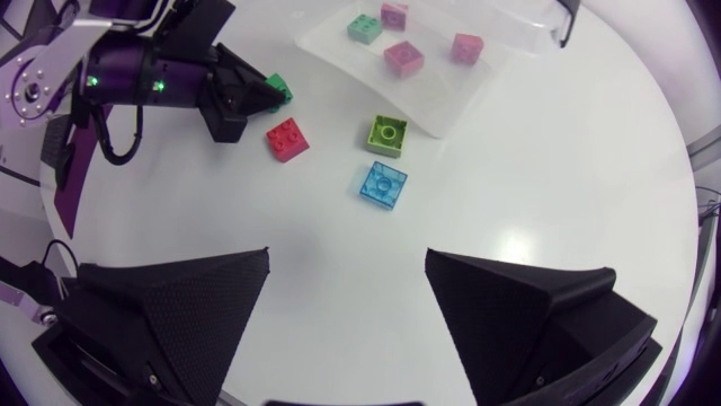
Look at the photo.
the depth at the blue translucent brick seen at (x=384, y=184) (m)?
0.220m.

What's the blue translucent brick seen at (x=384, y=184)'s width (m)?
0.032m.

